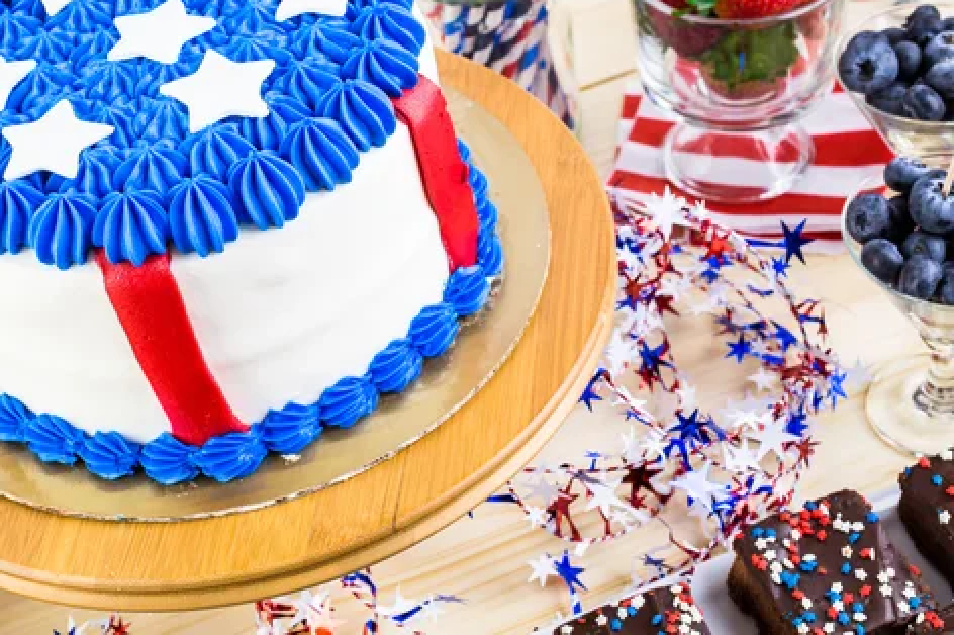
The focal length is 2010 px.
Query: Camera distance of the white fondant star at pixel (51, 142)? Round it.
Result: 73 centimetres
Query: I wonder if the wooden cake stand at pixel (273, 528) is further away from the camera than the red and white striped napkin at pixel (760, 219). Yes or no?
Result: no
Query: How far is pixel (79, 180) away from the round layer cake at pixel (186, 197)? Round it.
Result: 5 centimetres
